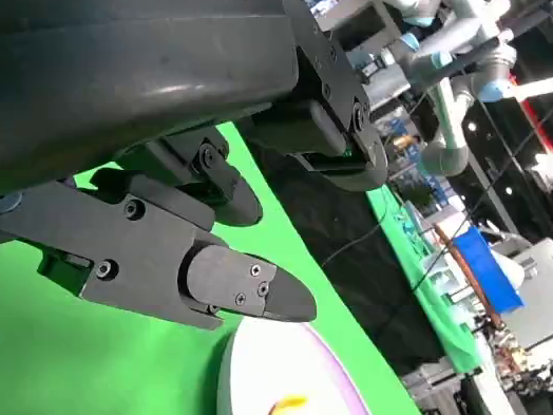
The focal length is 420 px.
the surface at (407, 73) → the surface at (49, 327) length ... 155.1 centimeters
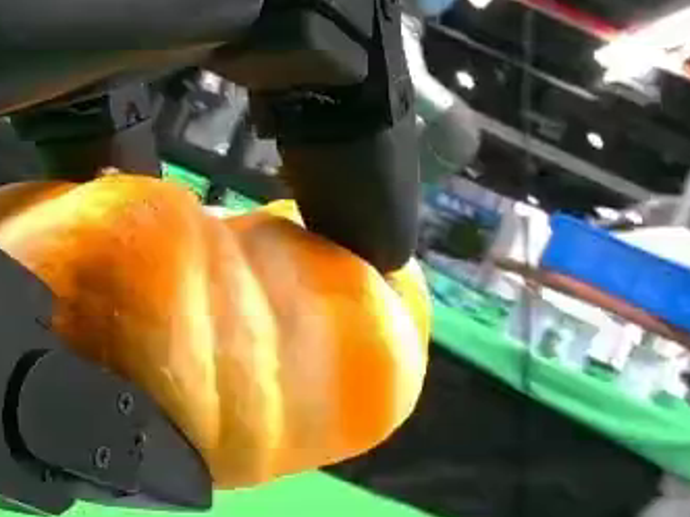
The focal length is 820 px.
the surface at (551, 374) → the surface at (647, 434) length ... 12.1 centimeters
